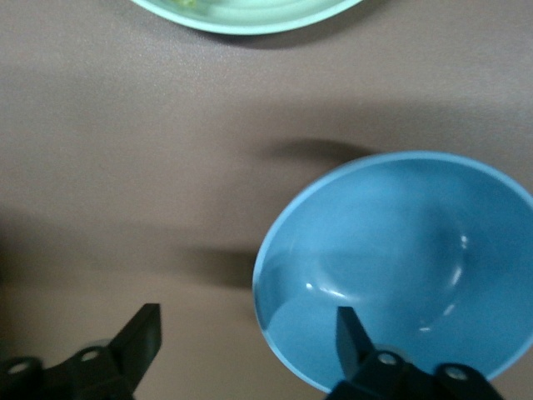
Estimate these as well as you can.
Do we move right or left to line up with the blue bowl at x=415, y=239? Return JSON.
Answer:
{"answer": "right"}
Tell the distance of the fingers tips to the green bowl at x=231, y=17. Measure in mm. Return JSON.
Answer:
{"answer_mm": 152}
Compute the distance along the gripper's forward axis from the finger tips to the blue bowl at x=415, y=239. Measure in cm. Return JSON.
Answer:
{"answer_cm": 2.6}
